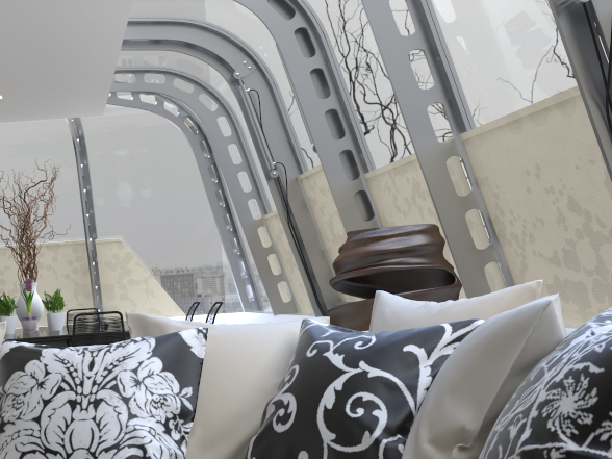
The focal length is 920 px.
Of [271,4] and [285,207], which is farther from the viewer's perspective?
[285,207]

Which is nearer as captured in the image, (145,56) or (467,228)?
(467,228)

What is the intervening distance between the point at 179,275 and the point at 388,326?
8.77 m

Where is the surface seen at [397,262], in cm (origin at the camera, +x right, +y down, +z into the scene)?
(38, 14, 384)

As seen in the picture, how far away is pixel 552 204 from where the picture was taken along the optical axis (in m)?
4.26

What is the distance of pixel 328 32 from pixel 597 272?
2845 millimetres

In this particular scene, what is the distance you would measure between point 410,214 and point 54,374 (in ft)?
12.5

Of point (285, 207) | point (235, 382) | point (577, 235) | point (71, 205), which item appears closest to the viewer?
point (235, 382)

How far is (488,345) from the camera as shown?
177 cm

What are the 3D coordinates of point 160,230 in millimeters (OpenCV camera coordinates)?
(-1743, 13, 11019)

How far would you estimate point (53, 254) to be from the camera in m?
11.0

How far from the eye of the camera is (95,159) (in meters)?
10.8

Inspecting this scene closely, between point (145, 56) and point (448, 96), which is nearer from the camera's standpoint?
point (448, 96)

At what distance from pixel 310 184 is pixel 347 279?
3.34 metres

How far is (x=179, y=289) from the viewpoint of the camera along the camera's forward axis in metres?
11.2

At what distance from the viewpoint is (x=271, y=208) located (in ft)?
30.2

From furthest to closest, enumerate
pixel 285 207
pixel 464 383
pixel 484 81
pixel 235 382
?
pixel 285 207
pixel 484 81
pixel 235 382
pixel 464 383

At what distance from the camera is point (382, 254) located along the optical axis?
3.85 meters

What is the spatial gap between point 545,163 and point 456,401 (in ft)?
8.53

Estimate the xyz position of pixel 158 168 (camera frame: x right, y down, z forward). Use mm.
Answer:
(-1740, -725, 10854)

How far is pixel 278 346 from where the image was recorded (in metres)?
2.53

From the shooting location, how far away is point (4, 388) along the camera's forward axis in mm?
2276

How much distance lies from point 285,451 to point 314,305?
5659mm
